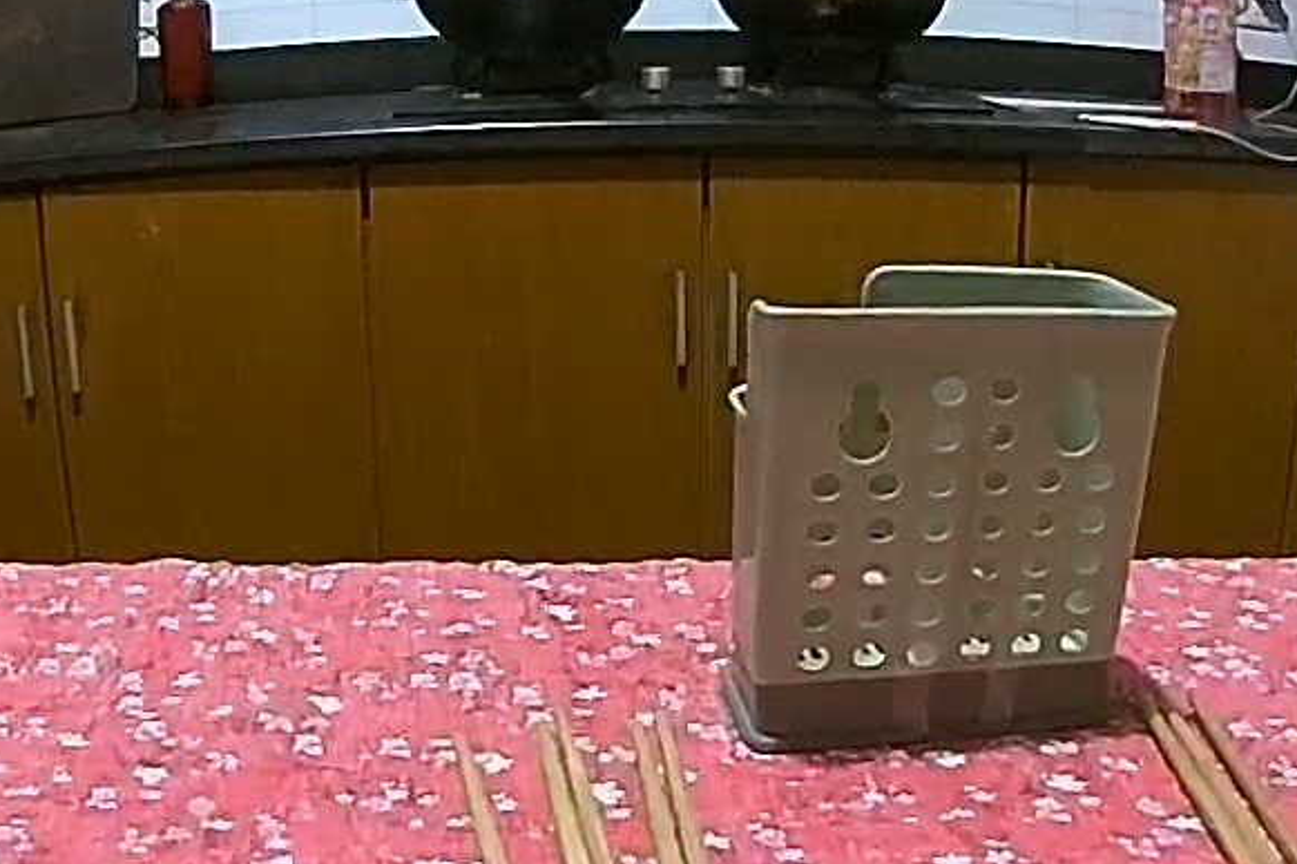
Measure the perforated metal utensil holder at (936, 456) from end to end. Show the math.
Actual span ≈ 15.2 cm
Opposite edges: (943, 739), (955, 268)
Span in the image = √((955 - 943)² + (739 - 268)²) = 471 px
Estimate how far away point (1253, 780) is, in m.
0.386
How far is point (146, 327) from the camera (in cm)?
145.6
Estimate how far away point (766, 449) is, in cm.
38.9
